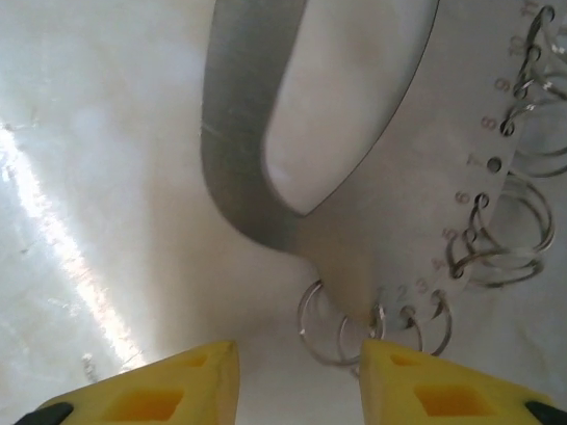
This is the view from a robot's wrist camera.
The point at (160,272) is how far from the camera? 0.104 m
Tell me how far into the scene the point at (315,419) sits, measured from the camera. 0.120 m
Check whether the distance from the camera to the point at (511,167) is below 0.05 m. No
distance camera the point at (529,243) 0.118 m
Determine the distance from the point at (94,127) to the point at (160,272). 0.038 m
Tell me how far into the scene the point at (94,127) sits, measured from the camera. 0.095 m
Compute the depth of the point at (484,168) in camera coordinates. 0.110 m
